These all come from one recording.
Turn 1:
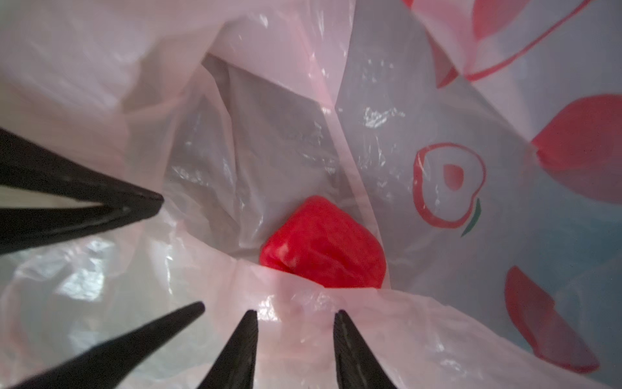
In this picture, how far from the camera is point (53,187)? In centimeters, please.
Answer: 6.9
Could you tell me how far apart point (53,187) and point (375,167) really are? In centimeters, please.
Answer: 17.0
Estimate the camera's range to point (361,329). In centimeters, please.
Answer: 13.5
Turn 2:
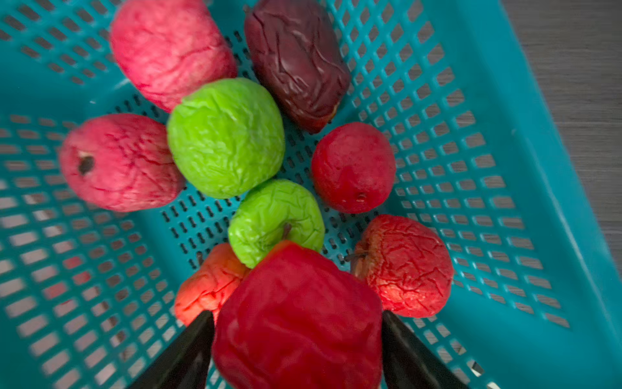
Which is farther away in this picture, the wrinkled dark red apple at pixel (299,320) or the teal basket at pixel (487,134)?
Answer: teal basket
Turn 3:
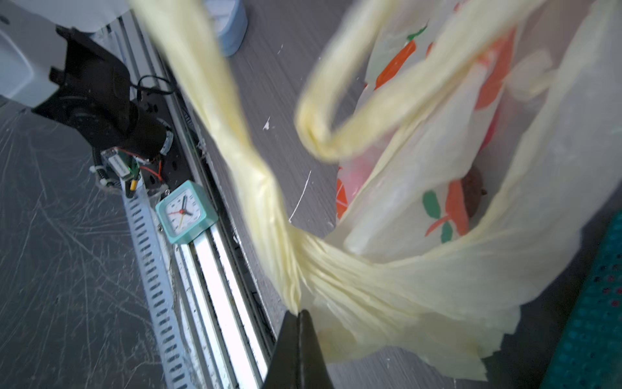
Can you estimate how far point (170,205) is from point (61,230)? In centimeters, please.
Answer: 24.4
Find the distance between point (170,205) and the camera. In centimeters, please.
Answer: 31.0
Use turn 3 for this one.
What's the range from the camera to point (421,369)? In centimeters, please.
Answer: 22.3
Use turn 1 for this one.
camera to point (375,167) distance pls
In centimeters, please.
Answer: 17.1
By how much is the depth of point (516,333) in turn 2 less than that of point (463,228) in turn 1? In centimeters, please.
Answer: 4.0
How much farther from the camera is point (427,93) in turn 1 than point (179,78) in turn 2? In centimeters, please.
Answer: 3.6
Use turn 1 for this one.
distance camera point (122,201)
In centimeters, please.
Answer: 9.2
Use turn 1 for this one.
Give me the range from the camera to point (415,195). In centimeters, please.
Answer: 17.0
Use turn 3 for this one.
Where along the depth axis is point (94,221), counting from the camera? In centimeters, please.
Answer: 36.4
